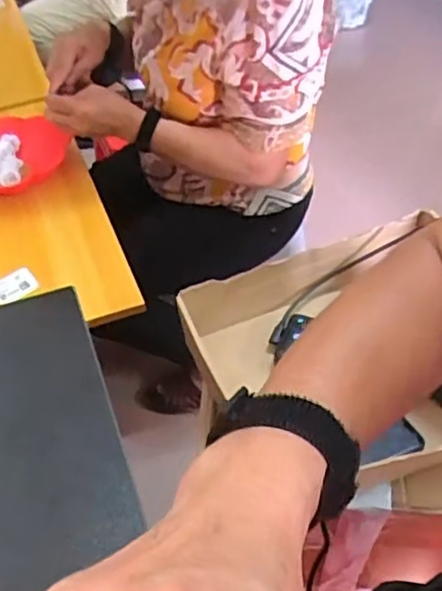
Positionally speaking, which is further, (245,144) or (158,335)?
(158,335)

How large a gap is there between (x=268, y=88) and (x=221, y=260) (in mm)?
371

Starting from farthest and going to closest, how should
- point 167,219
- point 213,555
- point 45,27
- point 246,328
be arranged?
point 45,27
point 167,219
point 246,328
point 213,555

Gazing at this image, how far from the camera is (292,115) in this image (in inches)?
34.82

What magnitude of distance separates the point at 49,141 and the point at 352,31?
1.78m

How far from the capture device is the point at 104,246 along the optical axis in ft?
2.86

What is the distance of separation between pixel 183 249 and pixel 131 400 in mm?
338

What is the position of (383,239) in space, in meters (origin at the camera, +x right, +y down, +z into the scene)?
(0.193, -0.065, 0.791)

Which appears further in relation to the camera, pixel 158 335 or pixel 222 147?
pixel 158 335

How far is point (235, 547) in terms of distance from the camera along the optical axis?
191 millimetres

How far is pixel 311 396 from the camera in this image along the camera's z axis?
26.1cm

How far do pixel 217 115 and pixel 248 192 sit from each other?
0.13 m

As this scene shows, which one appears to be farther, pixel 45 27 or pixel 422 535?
pixel 45 27

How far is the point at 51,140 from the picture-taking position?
3.449ft

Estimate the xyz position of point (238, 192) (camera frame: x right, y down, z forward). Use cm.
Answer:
(2.4, -15.8, 100.4)

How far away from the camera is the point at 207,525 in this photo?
0.20 meters

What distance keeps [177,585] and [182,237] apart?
99.0cm

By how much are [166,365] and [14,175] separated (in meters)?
0.45

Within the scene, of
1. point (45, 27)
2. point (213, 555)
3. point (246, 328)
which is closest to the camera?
point (213, 555)

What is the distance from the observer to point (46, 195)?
93.0cm

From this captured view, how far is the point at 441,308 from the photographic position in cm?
32.0

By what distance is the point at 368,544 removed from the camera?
68.5 cm

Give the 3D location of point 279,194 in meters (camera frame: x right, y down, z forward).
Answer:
(0.091, -0.161, 1.048)
